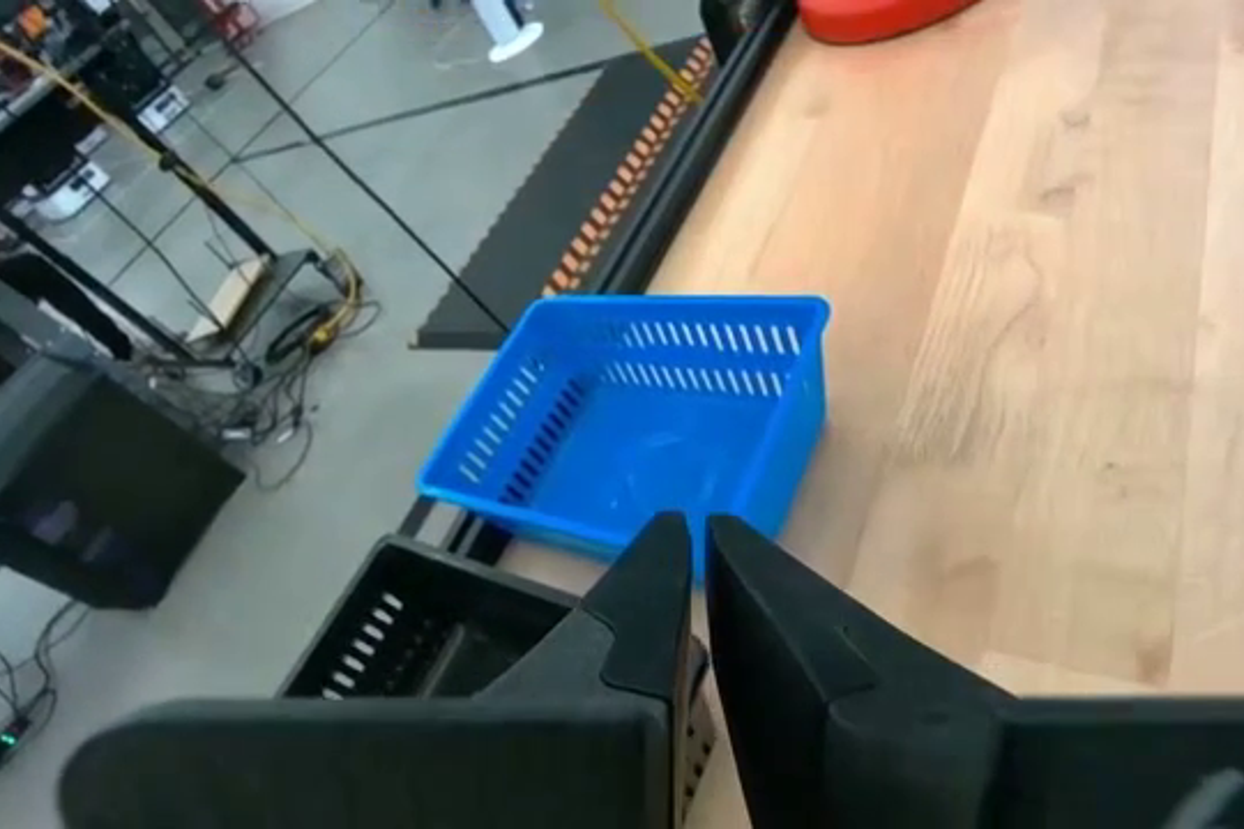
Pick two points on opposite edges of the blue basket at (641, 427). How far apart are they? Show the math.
Actual size ≈ 14.7 cm
Opposite edges: (488, 367), (811, 456)
Apparent size = √((811 − 488)² + (456 − 367)²) = 335 px
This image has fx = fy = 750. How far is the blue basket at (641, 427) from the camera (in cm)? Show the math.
Distance from the camera = focal length × actual size ÷ apparent size = 750 × 14.7 ÷ 335 = 32.9 cm
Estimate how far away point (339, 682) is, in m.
0.283
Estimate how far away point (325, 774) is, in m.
0.036
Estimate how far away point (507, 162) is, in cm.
265.3
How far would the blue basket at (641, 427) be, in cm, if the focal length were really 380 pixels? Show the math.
Distance from the camera = focal length × actual size ÷ apparent size = 380 × 14.7 ÷ 335 = 16.7 cm
